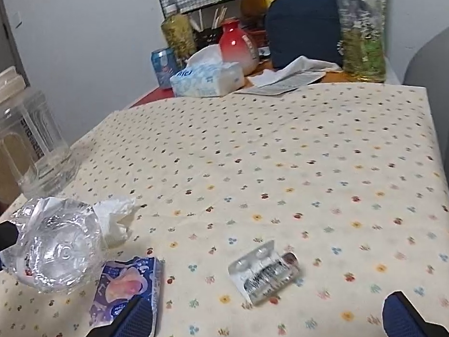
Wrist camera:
(1) I'm curious how wide the blister pack at (266, 271) is. Measure in cm. No need to be exact. Don't use digits.
Solution: five centimetres
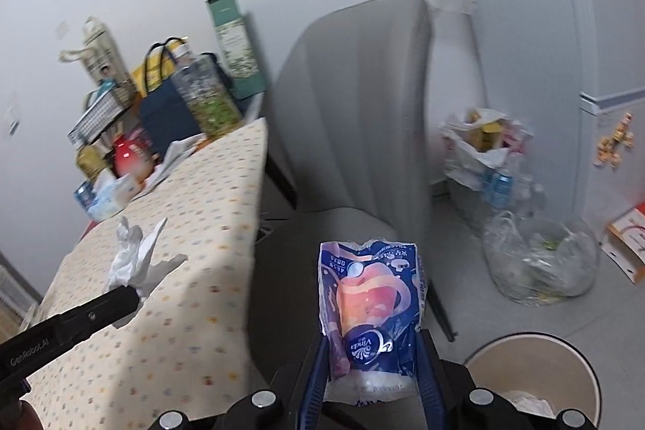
(2) I'm curious how wide the blue printed plastic wrapper at (371, 312) is. Measure in cm. No need to be exact. Don't use digits.
Solution: four centimetres
